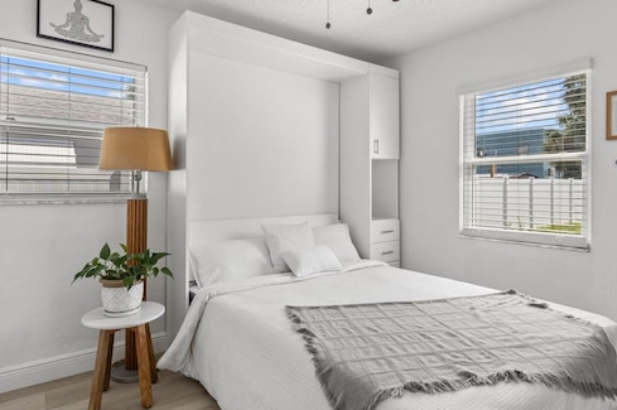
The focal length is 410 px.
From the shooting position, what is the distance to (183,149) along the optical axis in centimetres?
282

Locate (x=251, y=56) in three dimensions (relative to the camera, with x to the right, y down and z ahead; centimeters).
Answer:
(-45, -119, 323)

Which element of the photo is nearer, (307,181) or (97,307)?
(97,307)

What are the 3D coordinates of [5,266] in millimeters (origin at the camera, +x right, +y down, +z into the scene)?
(-1854, 378, 2469)

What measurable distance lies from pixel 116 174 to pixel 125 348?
1204mm

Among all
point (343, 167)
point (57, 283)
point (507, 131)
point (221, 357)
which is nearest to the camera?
point (221, 357)

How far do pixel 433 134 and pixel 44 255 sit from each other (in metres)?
3.20

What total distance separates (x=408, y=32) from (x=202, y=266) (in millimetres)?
2548

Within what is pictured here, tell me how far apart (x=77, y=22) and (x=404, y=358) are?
9.32 ft

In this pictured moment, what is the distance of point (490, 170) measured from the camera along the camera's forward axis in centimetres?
342

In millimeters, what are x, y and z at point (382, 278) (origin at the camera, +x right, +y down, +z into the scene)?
(537, 528, 2932)

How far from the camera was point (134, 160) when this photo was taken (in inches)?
96.4

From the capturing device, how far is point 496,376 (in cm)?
144

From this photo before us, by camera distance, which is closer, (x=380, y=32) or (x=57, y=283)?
(x=57, y=283)

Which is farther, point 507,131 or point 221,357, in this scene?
point 507,131

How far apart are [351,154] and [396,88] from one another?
2.63ft

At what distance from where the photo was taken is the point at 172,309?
297cm

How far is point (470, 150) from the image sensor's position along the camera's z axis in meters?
3.53

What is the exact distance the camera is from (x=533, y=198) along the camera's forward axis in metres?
3.14

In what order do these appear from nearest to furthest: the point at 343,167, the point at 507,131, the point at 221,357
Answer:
the point at 221,357
the point at 507,131
the point at 343,167

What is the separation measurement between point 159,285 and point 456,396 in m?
2.35

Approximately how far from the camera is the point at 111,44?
9.17ft

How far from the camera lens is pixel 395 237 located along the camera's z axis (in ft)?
13.1
